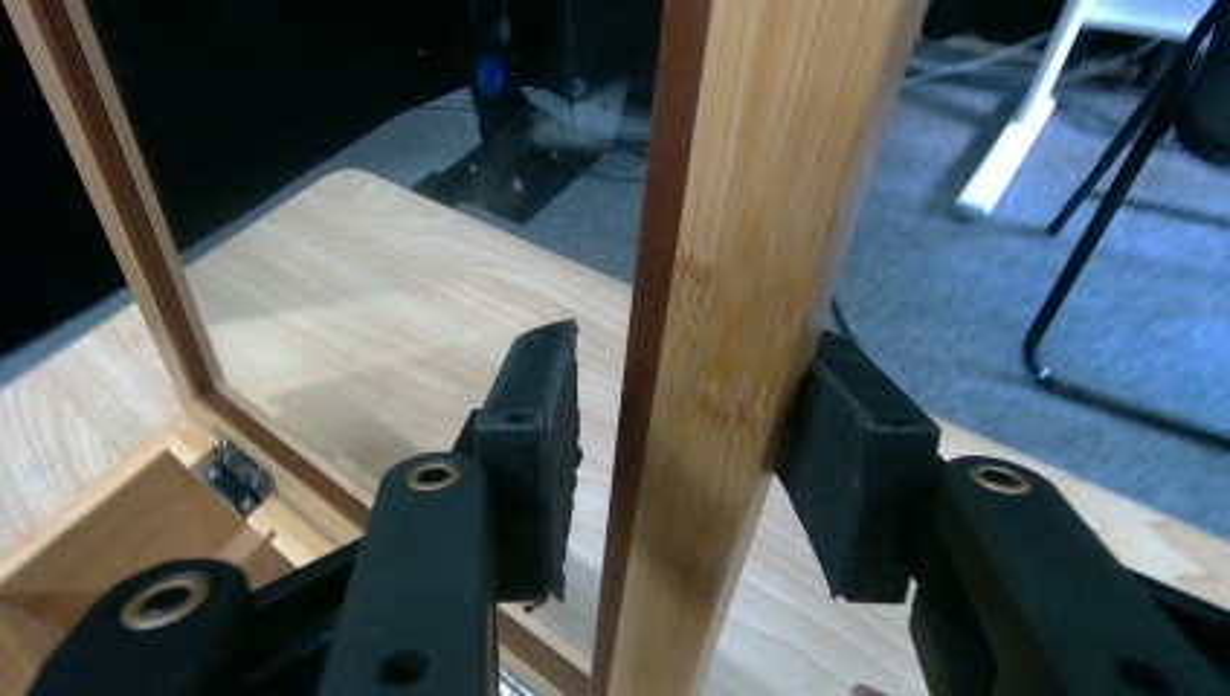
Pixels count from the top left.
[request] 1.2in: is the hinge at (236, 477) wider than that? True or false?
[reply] false
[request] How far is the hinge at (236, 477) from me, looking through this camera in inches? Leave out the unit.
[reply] 9.2
